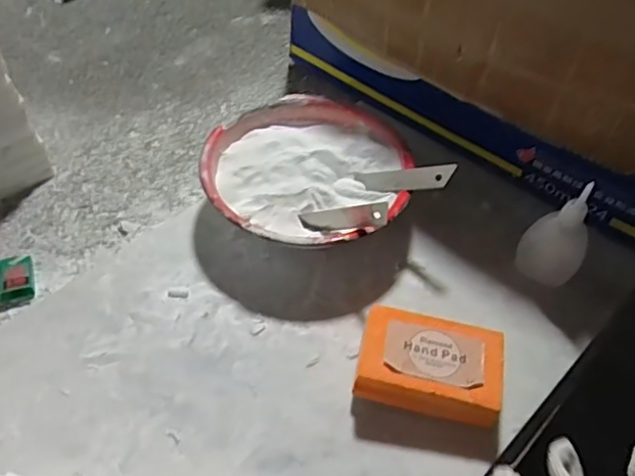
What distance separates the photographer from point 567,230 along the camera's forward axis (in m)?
0.428

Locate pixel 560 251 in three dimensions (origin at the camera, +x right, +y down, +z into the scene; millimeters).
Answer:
(181, 10, 440)

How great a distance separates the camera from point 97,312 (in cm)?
43.0

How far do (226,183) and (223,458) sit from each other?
0.697 feet

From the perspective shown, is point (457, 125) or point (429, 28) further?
point (457, 125)

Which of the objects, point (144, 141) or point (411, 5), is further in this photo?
point (144, 141)

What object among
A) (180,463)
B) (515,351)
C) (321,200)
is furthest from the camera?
(321,200)

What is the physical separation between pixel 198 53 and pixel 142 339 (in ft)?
1.224

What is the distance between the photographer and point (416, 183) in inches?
17.80

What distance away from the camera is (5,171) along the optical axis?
0.498m

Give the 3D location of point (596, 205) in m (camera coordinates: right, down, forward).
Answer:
(0.232, -0.027, 0.491)

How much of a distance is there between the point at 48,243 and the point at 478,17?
0.386 meters

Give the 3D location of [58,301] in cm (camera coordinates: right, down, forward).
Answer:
(-19.3, 4.8, 43.6)

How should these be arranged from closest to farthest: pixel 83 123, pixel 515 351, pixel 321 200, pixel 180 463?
pixel 180 463, pixel 515 351, pixel 321 200, pixel 83 123

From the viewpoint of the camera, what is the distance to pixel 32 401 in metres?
0.386

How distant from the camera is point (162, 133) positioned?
22.68 inches

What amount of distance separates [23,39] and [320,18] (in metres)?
0.356

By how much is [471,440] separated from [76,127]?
1.512ft

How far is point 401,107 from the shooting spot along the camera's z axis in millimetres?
569

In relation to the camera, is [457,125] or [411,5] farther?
[457,125]

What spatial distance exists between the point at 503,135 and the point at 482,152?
0.099ft

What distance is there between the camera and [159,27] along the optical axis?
695 mm

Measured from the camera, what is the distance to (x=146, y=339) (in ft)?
1.374
